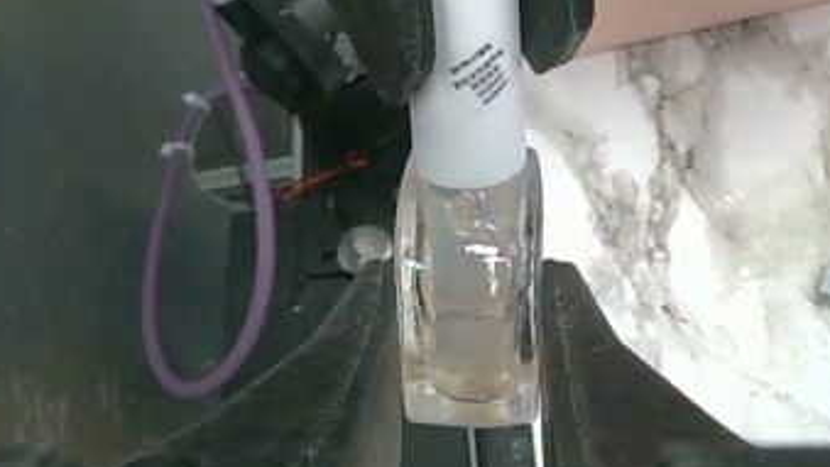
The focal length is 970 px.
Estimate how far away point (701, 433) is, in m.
0.082
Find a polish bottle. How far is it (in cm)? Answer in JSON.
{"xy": [468, 223], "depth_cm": 13.1}
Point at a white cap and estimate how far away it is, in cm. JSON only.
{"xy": [468, 111], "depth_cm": 12.7}
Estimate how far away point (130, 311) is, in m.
0.518
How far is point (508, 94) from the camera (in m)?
0.128
